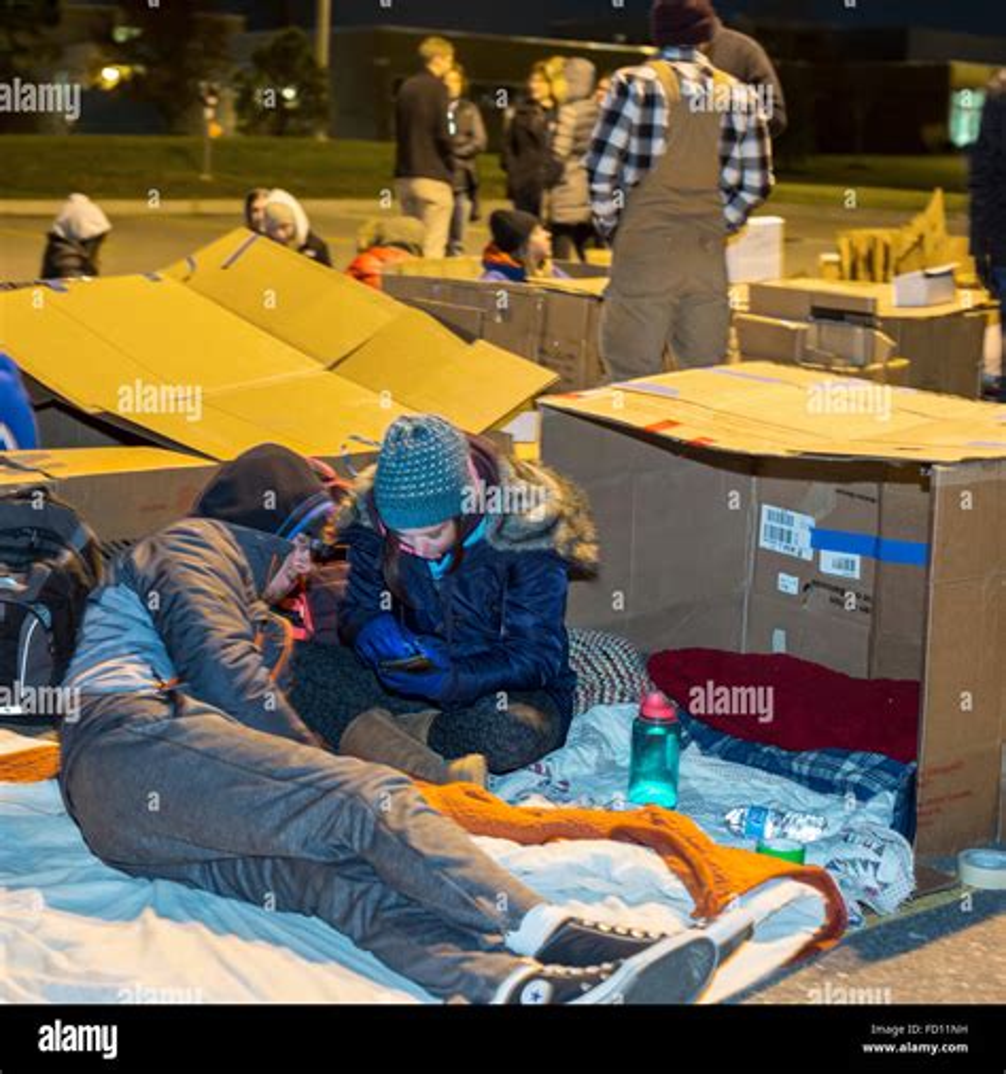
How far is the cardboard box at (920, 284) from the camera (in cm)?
850.0
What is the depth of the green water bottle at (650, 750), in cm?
494.9
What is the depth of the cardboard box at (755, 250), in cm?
913.3
